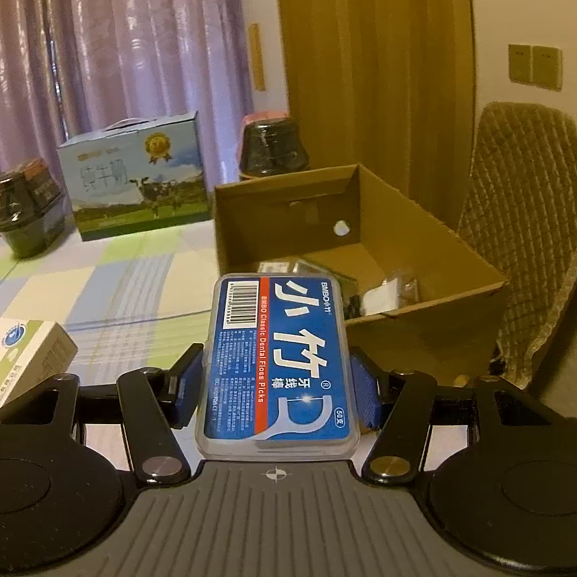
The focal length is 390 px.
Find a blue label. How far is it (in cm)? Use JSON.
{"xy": [275, 381], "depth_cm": 11.6}
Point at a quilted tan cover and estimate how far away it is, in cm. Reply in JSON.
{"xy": [543, 169], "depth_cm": 60.9}
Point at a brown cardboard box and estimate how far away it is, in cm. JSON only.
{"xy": [280, 217], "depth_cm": 54.6}
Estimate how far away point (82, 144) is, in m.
0.622
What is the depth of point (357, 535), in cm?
4.3
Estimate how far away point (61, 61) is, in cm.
128.1
